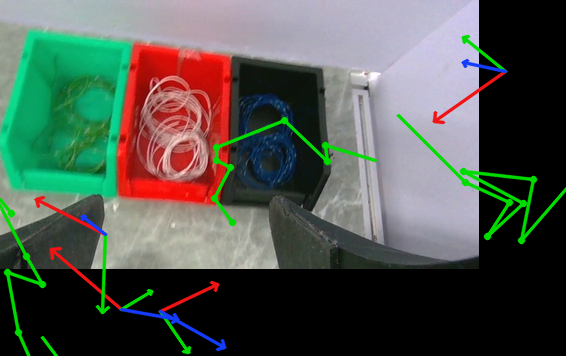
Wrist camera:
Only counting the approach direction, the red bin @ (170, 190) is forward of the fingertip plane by 12.3cm.
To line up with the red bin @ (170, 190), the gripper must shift left.
